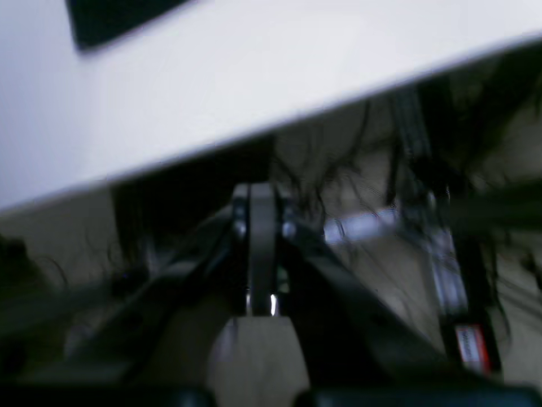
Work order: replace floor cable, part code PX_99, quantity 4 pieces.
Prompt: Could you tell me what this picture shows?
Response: A blurry view past a dark gripper shows a white tabletop with a dark item at its far edge, and a dim floor area below with cables, metal frame parts and dark equipment.

Prompt: How far off is point column 92, row 144 from whoever took this picture? No need to be exact. Say it as you would aloud.
Response: two hundred seven millimetres

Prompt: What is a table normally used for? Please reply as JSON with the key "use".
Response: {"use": "holding objects on a flat surface for work, eating or display"}

Prompt: the point @ column 117, row 19 or point column 307, row 236 nearer to camera
Response: point column 307, row 236

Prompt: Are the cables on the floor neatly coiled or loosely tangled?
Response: Loosely tangled

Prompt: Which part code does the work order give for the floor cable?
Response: PX_99

